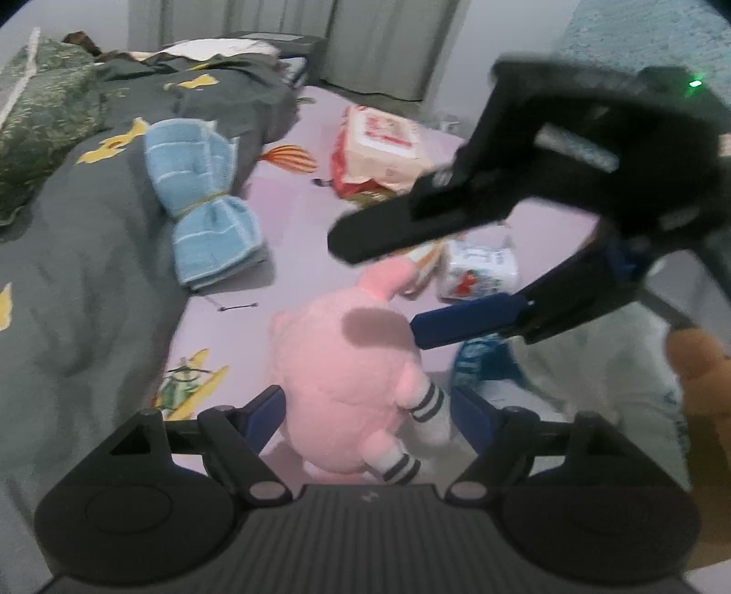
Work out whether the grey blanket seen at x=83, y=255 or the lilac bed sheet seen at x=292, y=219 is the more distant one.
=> The lilac bed sheet.
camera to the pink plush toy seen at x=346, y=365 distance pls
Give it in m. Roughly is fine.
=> Around 0.15 m.
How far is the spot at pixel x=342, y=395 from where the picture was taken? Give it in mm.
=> Around 151 mm.
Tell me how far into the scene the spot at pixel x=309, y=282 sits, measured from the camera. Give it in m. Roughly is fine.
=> Around 0.26 m.
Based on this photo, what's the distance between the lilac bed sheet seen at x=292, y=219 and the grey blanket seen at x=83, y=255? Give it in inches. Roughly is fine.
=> Around 7 in.
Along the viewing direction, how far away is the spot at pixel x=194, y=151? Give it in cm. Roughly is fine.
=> Around 22 cm.
